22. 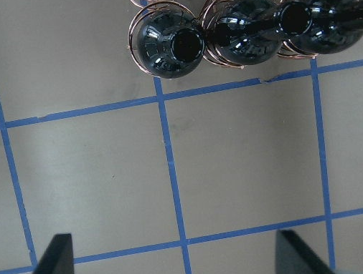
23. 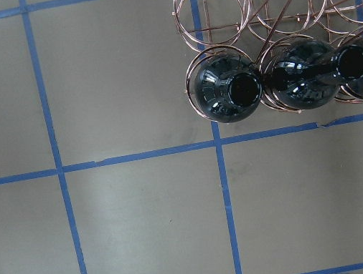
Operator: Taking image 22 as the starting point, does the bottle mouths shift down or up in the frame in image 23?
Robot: down
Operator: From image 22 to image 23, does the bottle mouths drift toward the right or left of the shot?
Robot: right
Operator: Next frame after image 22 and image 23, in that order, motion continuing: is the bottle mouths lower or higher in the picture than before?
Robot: lower
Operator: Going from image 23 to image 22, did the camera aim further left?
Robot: no
